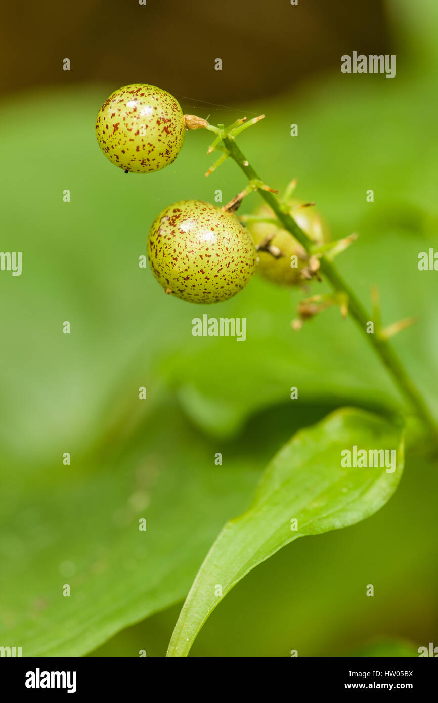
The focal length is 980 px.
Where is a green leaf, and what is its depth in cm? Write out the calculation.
Pixel: (294, 499)
Endpoints: (167, 653), (387, 421)
Size in pixels = √((387 - 167)² + (653 - 421)²) = 320 px
Actual size ≈ 1.9 cm
Distance = focal length × actual size / size in pixels = 980 × 1.9 / 320 = 5.8 cm
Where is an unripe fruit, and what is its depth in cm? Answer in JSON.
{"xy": [200, 252], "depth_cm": 5.0}
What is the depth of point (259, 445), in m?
0.079
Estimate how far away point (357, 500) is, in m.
0.057
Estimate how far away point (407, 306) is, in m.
0.084
